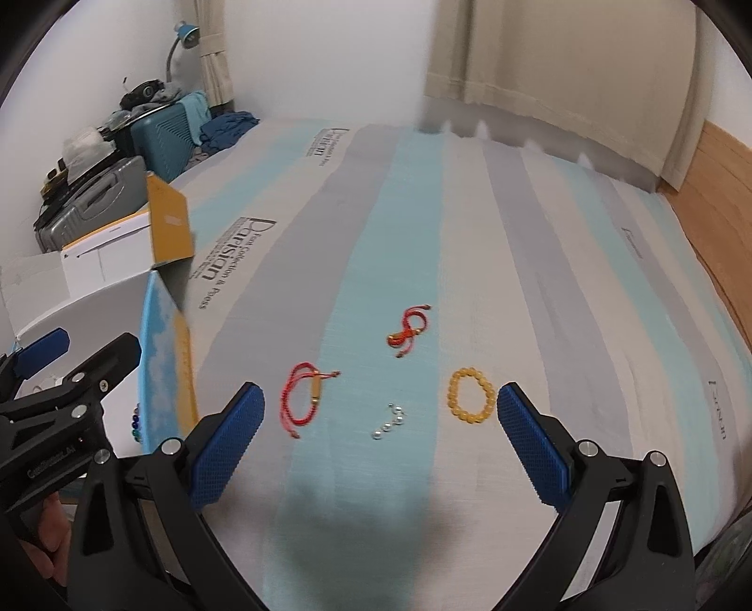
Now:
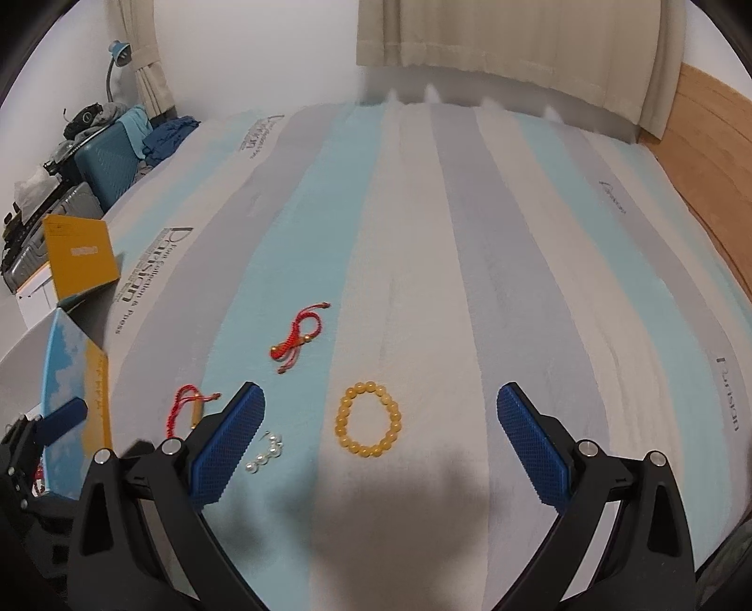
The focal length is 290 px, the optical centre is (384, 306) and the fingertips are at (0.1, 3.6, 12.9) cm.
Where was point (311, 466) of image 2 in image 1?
[431, 431]
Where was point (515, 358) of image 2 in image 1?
[565, 363]
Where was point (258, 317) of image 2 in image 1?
[368, 310]
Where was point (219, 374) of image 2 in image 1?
[337, 355]
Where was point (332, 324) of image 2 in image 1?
[435, 322]
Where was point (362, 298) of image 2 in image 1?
[454, 305]
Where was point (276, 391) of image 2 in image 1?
[395, 371]
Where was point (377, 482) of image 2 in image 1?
[481, 442]
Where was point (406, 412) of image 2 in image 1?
[497, 391]
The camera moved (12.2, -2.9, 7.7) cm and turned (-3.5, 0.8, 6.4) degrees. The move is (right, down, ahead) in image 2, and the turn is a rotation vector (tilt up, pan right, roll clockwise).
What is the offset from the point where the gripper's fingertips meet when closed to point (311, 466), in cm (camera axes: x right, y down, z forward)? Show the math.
Same point in image 1: (431, 431)
Lens distortion: too large to triangulate
Estimated depth ≈ 21.7 cm
Right of the camera ≈ -6.3 cm
Down from the camera ≈ 13.9 cm
From the fingertips = (right, down, depth) - fingertips = (-6.3, 13.9, 21.7) - (0.1, 3.6, 12.9) = (-6.4, 10.3, 8.8) cm
Would closing now pinch that exact spot? no
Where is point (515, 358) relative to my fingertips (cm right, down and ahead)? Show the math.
Same point in image 1: (565, 363)
Lens distortion: too large to triangulate
Estimated depth ≈ 28.3 cm
Right of the camera ≈ 13.9 cm
Down from the camera ≈ 5.6 cm
From the fingertips = (right, down, depth) - fingertips = (13.9, 5.6, 28.3) - (0.1, 3.6, 12.9) = (13.8, 2.0, 15.4) cm
Would closing now pinch that exact spot? no
